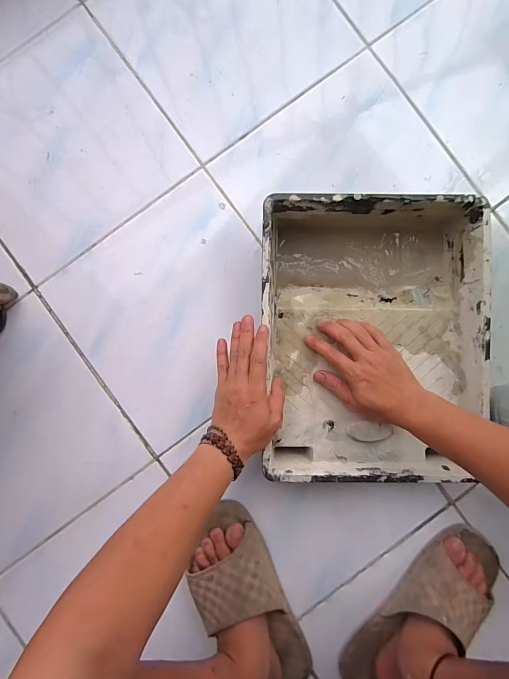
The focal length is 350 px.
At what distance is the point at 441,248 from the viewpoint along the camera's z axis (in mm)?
503

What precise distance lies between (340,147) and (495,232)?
257mm

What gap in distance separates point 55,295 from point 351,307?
424 millimetres

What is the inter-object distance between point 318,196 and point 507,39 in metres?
0.404

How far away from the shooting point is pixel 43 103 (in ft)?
1.725

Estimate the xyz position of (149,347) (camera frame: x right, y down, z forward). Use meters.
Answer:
(-0.152, 0.012, 0.514)

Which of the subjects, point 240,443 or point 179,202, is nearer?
point 240,443

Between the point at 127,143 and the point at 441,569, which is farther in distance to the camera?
the point at 127,143

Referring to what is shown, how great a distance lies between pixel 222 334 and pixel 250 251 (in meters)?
0.127

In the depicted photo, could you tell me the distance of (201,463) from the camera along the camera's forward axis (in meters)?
0.366

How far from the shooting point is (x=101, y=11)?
21.17 inches

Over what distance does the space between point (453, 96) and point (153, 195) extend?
0.466 m

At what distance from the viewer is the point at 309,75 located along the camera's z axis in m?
0.523

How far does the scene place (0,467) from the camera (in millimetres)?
509

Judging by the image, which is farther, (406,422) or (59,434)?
(59,434)

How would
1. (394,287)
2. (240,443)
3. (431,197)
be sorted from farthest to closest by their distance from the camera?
(394,287), (431,197), (240,443)

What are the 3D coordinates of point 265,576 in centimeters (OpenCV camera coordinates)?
(1.4, 31.5, 47.0)

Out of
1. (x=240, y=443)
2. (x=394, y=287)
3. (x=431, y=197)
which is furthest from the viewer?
(x=394, y=287)

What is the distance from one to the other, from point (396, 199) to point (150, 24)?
0.456 m

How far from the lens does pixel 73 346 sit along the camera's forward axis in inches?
20.00

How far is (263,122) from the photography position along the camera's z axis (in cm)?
52.2

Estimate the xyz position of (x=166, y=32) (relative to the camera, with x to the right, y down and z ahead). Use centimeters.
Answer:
(-13.3, -46.1, 53.0)

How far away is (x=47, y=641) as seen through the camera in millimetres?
223
